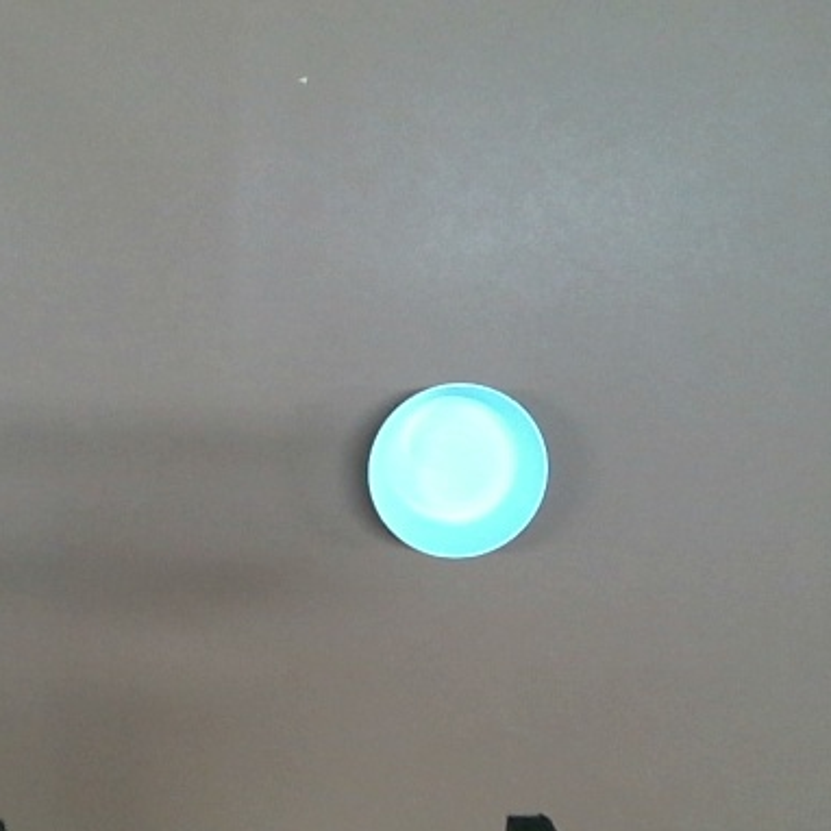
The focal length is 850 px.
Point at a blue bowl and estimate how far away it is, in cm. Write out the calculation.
Pixel: (455, 466)
Edges: (368, 470), (547, 470)
Size in pixels = 547 - 368 = 179 px
True size ~ 12.2 cm
Distance = focal length * true size / size in pixels = 850 * 12.2 / 179 = 57.9 cm
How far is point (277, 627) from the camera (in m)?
0.66
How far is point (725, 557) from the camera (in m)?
0.61
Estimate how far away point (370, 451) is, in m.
0.61
